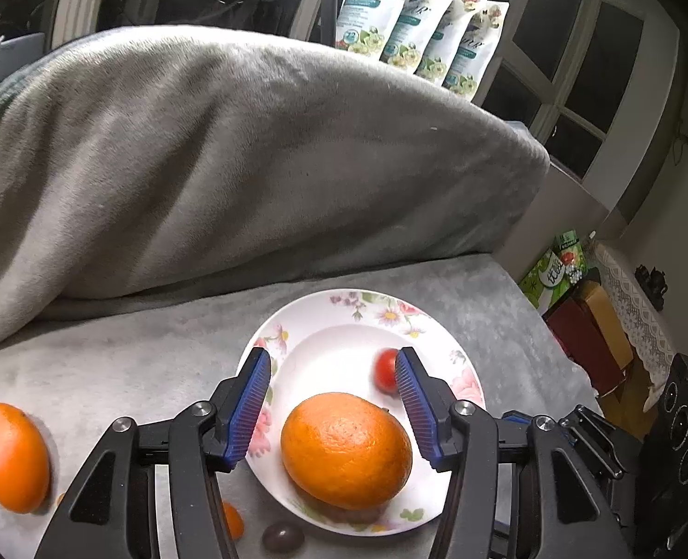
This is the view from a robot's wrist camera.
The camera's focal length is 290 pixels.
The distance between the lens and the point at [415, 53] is 29.6 centimetres.
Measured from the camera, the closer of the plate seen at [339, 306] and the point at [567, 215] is the plate seen at [339, 306].
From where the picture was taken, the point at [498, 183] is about 28.9 centimetres away.
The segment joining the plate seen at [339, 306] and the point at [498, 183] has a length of 24.2 centimetres.
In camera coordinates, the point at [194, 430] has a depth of 6.4 centimetres.
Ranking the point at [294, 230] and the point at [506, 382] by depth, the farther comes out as the point at [506, 382].
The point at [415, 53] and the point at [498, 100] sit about 125.5 centimetres from each other.
